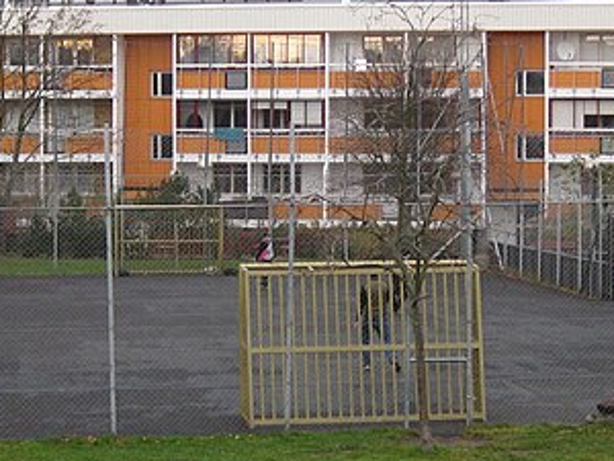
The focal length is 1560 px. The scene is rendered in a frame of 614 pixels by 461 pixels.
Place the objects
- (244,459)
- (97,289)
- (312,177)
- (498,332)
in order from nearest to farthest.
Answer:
(244,459) → (498,332) → (97,289) → (312,177)

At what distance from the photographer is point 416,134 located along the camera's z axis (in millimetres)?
34924

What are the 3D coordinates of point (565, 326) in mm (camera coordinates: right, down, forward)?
(4806, 1786, 28916)

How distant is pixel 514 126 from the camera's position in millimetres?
60163

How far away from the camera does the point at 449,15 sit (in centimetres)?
5687

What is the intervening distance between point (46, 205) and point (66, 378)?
1921 cm

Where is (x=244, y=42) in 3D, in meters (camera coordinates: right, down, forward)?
(-2.51, -7.60, 63.11)

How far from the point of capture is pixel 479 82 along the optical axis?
55950mm

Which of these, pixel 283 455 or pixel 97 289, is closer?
pixel 283 455

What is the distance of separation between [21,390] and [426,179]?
12.7 m

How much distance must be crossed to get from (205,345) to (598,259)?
11798 millimetres

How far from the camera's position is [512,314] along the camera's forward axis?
104 feet

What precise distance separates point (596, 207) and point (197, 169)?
94.6 feet

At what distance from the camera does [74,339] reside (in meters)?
27.4

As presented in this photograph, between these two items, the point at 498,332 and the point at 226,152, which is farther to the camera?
the point at 226,152

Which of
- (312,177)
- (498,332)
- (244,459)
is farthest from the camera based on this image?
(312,177)

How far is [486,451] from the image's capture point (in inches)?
632

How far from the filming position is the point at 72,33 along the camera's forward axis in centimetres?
5694

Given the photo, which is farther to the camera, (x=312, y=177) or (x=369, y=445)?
(x=312, y=177)

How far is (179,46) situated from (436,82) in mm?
18825

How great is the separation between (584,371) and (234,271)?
20.9 m

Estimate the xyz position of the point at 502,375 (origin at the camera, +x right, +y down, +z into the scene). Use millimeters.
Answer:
(2746, 2041, 21931)

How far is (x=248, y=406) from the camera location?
17758 mm
